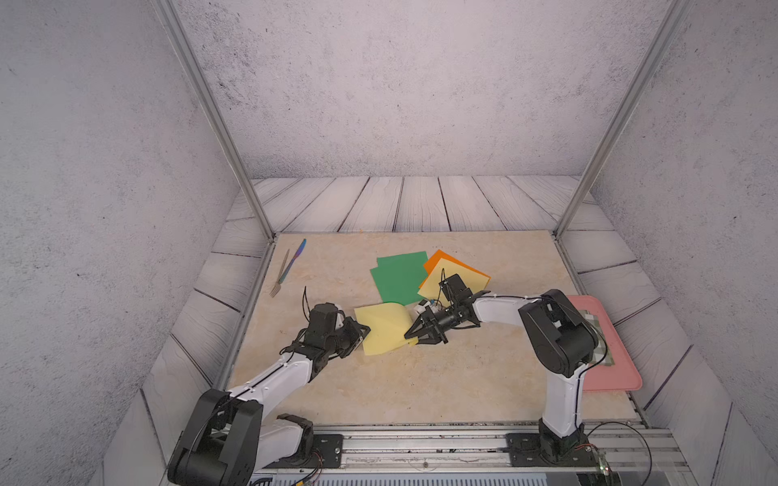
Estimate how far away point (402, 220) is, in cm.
123.3
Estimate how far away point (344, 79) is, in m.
0.848
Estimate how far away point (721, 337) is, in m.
0.647
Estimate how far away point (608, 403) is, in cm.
82.6
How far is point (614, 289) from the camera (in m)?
0.976
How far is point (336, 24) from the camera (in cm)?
75.0
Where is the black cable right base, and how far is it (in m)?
(592, 428), 0.754 m
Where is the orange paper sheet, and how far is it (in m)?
(429, 265), 1.142 m
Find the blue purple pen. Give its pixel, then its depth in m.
(302, 245), 1.212 m
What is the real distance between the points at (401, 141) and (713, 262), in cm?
83.5
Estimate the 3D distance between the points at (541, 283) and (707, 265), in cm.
44.6
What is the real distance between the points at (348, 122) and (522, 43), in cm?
51.3
